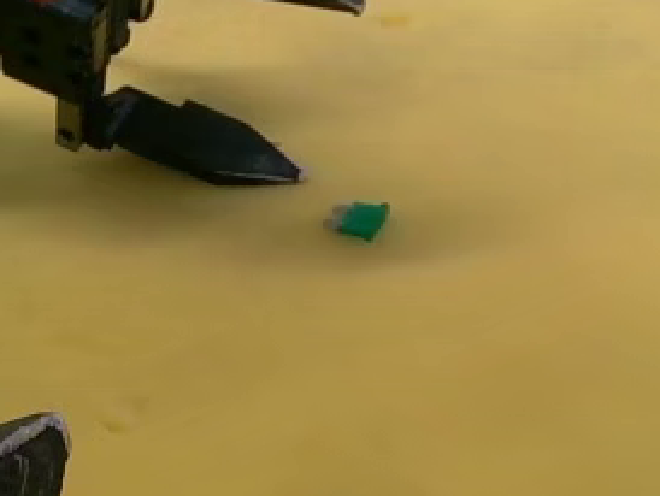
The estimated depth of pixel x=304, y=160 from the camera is 0.39 meters.
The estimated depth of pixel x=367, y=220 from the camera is 0.35 meters.
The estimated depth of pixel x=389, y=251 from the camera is 0.34 meters.
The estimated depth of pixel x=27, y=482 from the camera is 0.09 meters.
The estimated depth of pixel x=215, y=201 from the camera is 0.36 meters.
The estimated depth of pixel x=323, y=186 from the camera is 0.37 meters.
